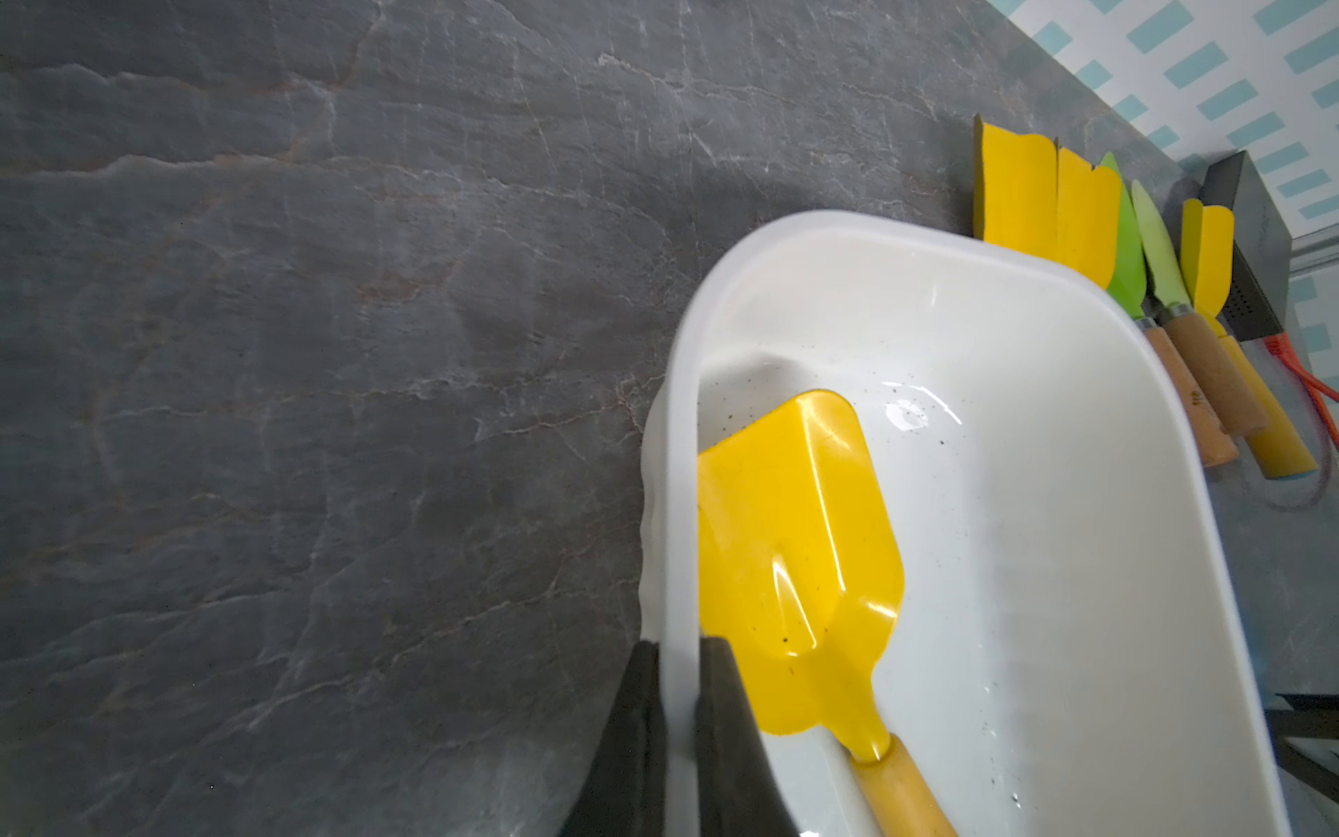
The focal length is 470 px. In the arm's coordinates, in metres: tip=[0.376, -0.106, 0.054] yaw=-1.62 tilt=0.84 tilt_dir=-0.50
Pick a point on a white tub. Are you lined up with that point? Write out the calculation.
White tub: pixel (1015, 327)
Going straight down, the gripper lands at: (599, 636)
Error right in the picture ≈ 0.119 m
Error up in the picture ≈ 0.089 m
Picture right, in the arm's axes = (cos(yaw), sin(yaw)) = (cos(-1.62), sin(-1.62)) = (-0.049, -0.999)
Picture up, in the arm's axes = (-sin(yaw), cos(yaw)) = (0.999, -0.049)
Move = error right * picture right + error up * picture up = 0.119 * (-0.049, -0.999) + 0.089 * (0.999, -0.049) = (0.083, -0.123) m
New position = tip + move = (0.376, -0.106) + (0.083, -0.123) = (0.459, -0.229) m
Length of the move = sqrt(0.083^2 + (-0.123)^2) = 0.148 m
Lined up (within 0.02 m)? 0.148 >= 0.02, so no
